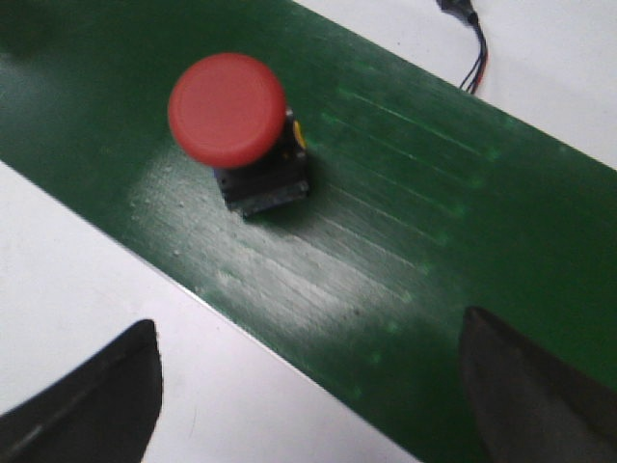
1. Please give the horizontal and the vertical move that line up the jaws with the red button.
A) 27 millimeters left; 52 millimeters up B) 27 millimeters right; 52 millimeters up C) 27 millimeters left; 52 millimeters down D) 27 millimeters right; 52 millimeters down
A
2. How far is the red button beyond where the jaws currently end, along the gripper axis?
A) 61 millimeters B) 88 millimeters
A
